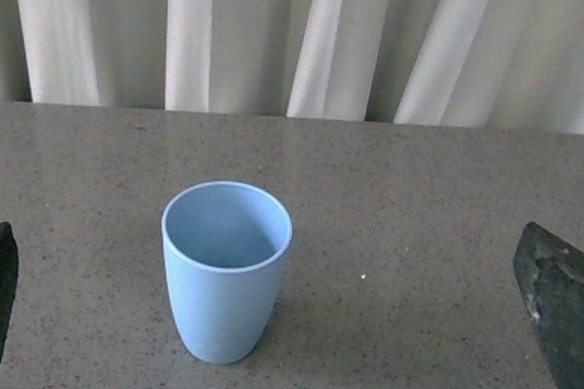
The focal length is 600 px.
How much farther forward along the gripper's pointing direction is the blue cup than the fingertips (millimeters)? Format: JSON
Answer:
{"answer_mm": 239}
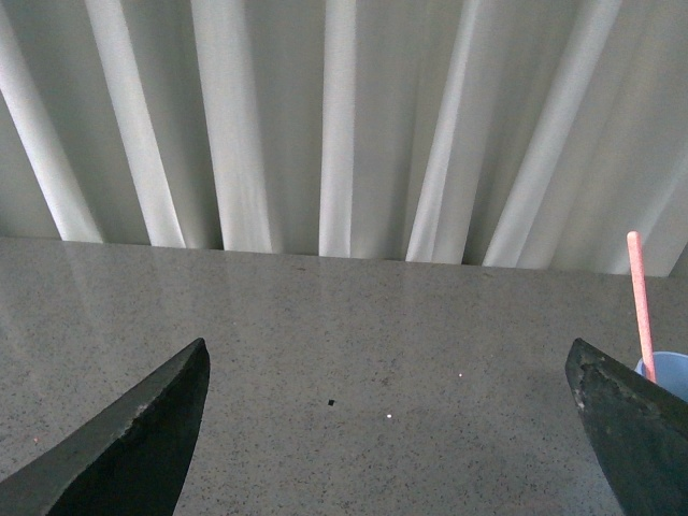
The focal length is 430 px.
How much farther forward along the gripper's pointing direction is the blue cup than the fingertips (millimeters)? Format: JSON
Answer:
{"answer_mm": 190}
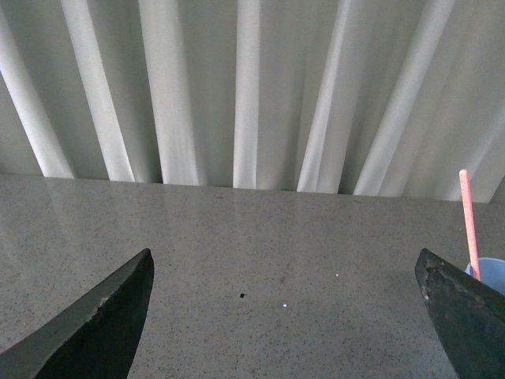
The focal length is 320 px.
How much farther forward along the gripper's pointing direction is the blue cup than the fingertips (millimeters)? Format: JSON
Answer:
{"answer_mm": 191}
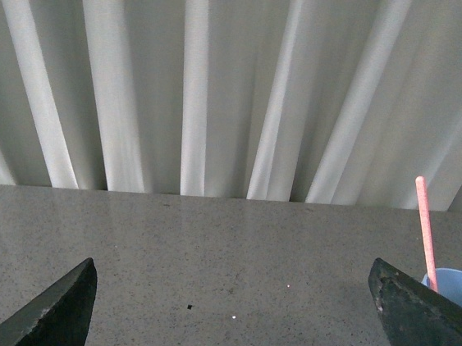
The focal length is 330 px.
How much farther forward along the gripper's pointing direction is the blue cup than the fingertips (millimeters)? Format: JSON
Answer:
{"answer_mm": 190}
